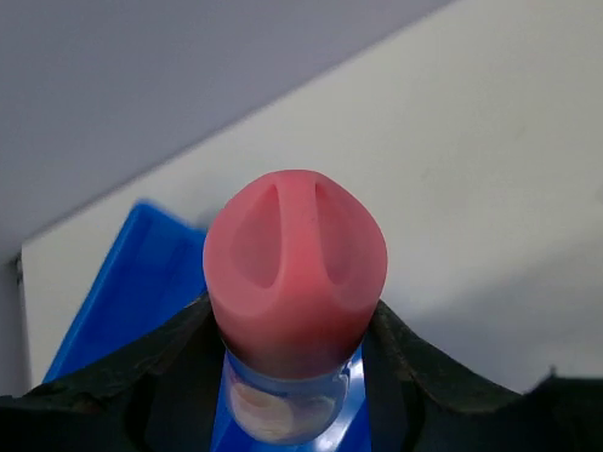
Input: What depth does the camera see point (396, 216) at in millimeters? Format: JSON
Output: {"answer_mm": 420}
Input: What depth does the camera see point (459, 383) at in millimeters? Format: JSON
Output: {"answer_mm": 77}
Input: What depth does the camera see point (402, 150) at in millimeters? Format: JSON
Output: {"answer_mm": 436}
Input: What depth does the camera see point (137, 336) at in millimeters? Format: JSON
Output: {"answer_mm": 477}
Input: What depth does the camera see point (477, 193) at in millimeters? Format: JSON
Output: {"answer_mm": 396}
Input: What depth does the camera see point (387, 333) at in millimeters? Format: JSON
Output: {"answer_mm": 104}
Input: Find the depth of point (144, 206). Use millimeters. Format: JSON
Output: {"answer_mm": 433}
